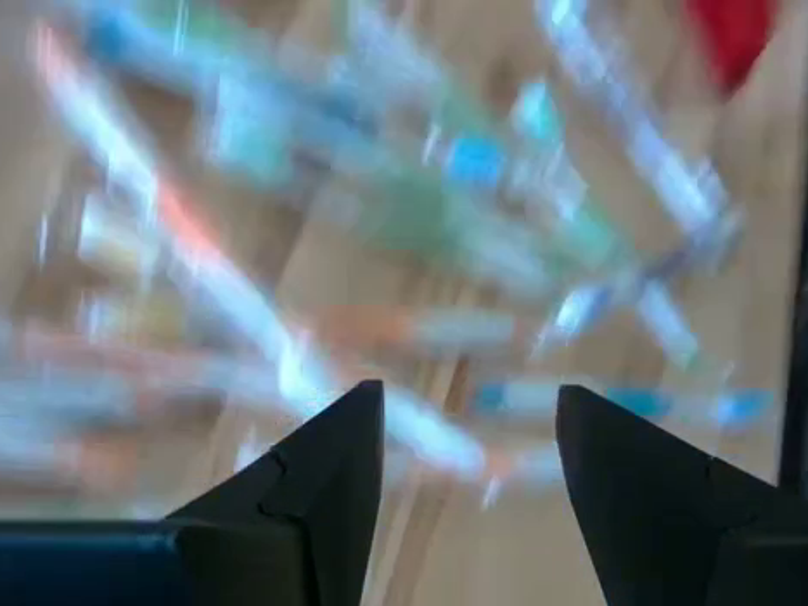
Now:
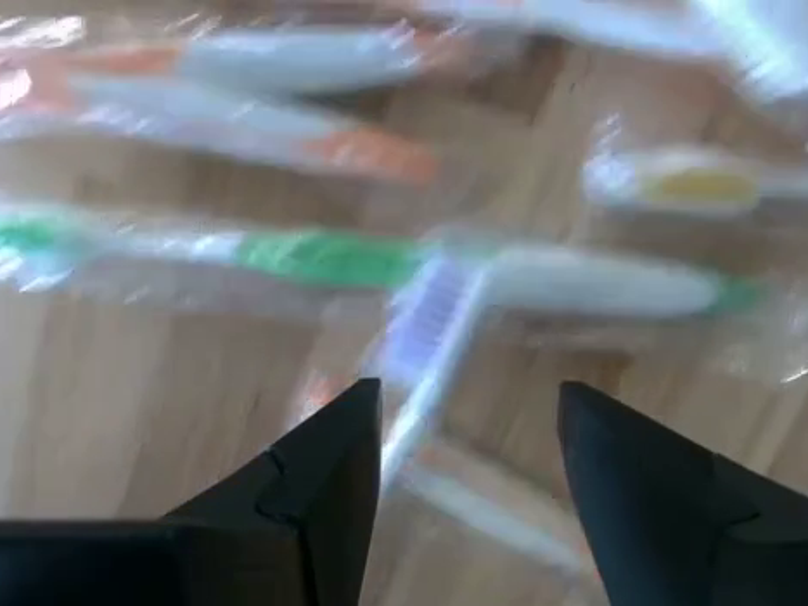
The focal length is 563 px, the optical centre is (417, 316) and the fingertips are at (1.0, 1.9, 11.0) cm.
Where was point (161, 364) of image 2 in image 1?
out of view
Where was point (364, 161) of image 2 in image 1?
[87, 469]
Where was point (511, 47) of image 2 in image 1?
[192, 407]
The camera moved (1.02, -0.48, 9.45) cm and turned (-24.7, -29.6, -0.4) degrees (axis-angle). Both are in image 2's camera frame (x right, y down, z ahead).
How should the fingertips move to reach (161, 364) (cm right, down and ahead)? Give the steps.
In image 1: out of view, so can't triangulate
Depth ≈ 14.1 cm
Right of the camera = (x − centre x) × depth / focal length = (161 − 417) × 14.1 / 563 = -6.4 cm
Down from the camera = (y − centre y) × depth / focal length = (364 − 316) × 14.1 / 563 = 1.2 cm
Offset = (right, down, depth) − fingertips = (-6.4, 1.2, 14.1) − (1.0, 1.9, 11.0) = (-7.4, -0.7, 3.1) cm
Is that point where the fingertips would close? no
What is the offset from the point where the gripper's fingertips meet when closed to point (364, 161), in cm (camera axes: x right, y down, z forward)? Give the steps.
In image 1: (87, 469)
Lens distortion: small
Without the rotation = (87, 469) rotated by (24.7, 29.6, 0.4) degrees = (415, 212)
Shift in x = 415 − 364 = 51 px
Pixels from centre = 415 − 417 = -2 px
Depth = (focal length × move right − pixels from centre × move ahead) / shift = (563 × 1.02 − (-2) × 9.45) / 51 = (574.26 − (-18.9)) / 51 = 593.16 / 51 = 11.6 cm
Right of the camera = (x − centre x) × depth / focal length = (364 − 417) × 11.6 / 563 = -1.1 cm
Down from the camera = (y − centre y) × depth / focal length = (161 − 316) × 11.6 / 563 = -3.2 cm
Offset = (right, down, depth) − fingertips = (-1.1, -3.2, 11.6) − (1.0, 1.9, 11.0) = (-2.1, -5.1, 0.6) cm
Is that point where the fingertips would close? no
